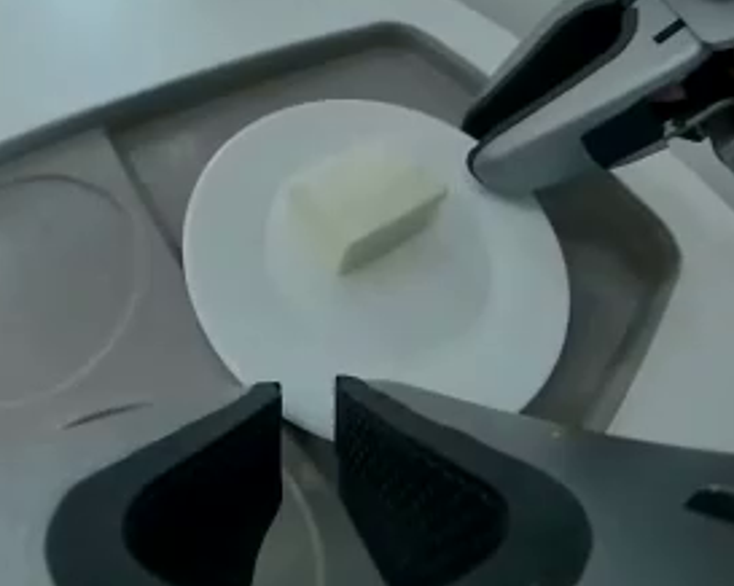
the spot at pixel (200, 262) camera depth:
13.4 centimeters
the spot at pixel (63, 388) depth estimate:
10.6 centimeters
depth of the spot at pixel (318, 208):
14.8 centimeters
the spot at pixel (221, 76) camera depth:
16.6 centimeters
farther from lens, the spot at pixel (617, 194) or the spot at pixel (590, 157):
the spot at pixel (617, 194)
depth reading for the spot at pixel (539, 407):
17.1 centimeters
